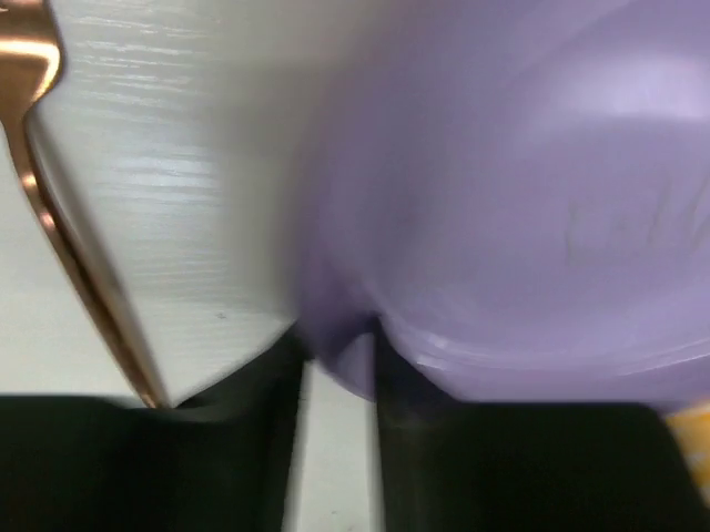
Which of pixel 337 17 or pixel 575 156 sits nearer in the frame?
pixel 337 17

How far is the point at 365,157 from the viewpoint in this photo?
0.11 meters

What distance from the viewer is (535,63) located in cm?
9.7

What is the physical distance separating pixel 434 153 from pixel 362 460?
178mm

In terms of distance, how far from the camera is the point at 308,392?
0.18 meters

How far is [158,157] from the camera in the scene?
0.351 feet

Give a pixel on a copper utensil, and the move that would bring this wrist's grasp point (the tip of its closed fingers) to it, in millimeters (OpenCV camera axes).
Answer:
[78,277], offset (-73, -14, -27)

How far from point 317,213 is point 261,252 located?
2.3 cm

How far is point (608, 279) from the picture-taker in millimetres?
145

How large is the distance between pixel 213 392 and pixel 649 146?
0.12 meters

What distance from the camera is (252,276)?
136mm

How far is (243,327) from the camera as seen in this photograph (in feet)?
0.49

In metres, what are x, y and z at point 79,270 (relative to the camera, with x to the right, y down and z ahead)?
(-0.078, 0.000, 0.121)

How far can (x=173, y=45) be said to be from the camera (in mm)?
92

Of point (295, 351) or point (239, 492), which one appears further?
point (295, 351)

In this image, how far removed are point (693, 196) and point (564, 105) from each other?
5.6 centimetres

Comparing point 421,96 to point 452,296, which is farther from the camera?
point 452,296

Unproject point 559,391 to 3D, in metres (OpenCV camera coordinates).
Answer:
(0.087, 0.052, 0.183)
